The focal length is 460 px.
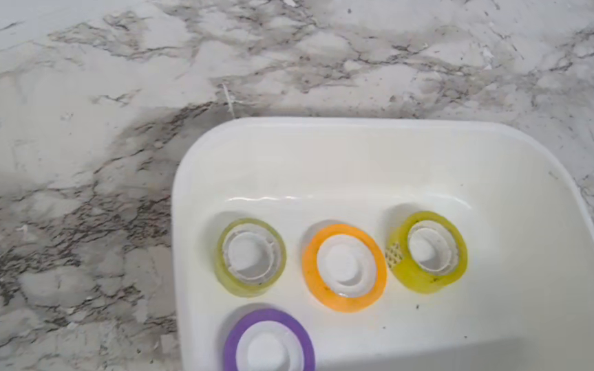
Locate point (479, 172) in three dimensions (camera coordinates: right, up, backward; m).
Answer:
(0.115, 0.006, -0.329)

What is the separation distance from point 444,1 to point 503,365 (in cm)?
29.3

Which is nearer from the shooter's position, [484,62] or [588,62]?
[484,62]

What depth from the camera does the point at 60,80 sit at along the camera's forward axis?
0.30 m

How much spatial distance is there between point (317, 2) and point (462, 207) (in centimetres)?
19.1

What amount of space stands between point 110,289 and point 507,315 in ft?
0.84

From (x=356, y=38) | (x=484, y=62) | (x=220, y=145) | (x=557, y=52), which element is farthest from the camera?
(x=557, y=52)

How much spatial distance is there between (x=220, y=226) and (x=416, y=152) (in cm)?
12.8

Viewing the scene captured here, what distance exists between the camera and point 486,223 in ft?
1.15

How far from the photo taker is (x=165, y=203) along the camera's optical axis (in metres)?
0.29

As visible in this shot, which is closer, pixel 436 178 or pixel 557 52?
pixel 436 178

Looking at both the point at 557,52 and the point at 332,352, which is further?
the point at 557,52

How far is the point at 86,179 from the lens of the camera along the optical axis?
0.28 meters

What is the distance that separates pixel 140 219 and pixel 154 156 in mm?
43

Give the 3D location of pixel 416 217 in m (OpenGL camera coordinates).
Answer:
(0.074, -0.021, -0.317)

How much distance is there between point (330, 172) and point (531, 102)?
217 millimetres

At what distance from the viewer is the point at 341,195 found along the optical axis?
31.9cm

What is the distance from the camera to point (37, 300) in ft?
0.77

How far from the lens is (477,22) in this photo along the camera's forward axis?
1.485ft

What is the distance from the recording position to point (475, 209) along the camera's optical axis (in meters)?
0.35

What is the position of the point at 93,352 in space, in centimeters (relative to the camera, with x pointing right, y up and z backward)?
(-11.3, -8.7, -23.5)

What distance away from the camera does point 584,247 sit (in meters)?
0.29

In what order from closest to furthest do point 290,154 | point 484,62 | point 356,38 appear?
point 290,154, point 356,38, point 484,62
